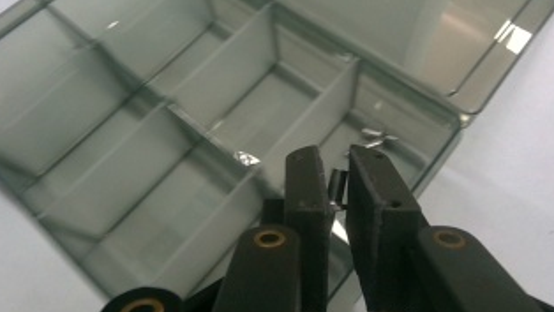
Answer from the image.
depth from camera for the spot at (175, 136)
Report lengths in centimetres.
17.5
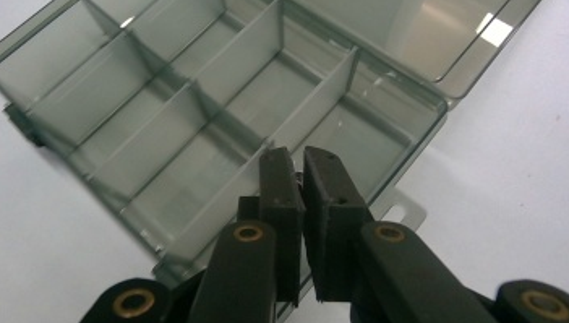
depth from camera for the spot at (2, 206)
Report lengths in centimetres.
18.7
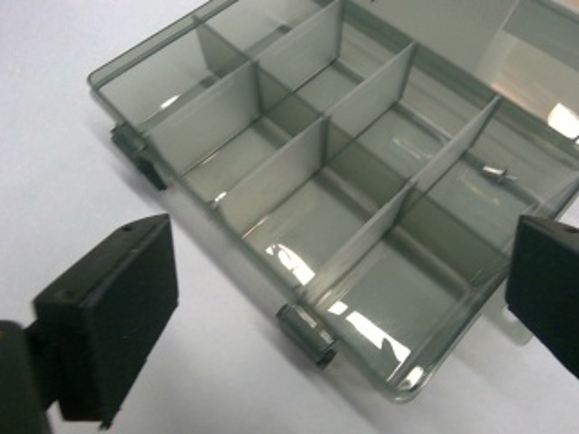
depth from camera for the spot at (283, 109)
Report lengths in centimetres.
20.0
